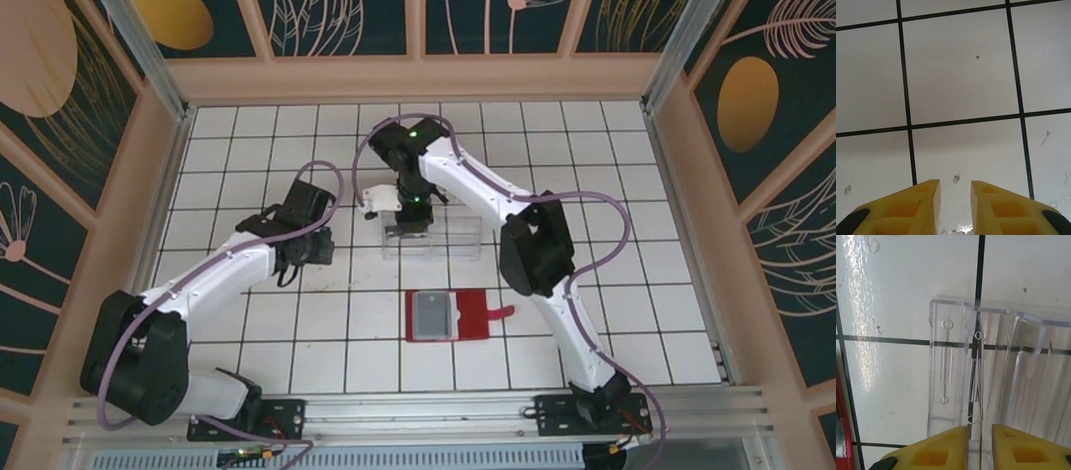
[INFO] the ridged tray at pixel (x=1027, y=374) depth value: 15.7 cm
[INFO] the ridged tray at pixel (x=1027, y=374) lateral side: Right
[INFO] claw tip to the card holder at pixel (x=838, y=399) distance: 13.3 cm
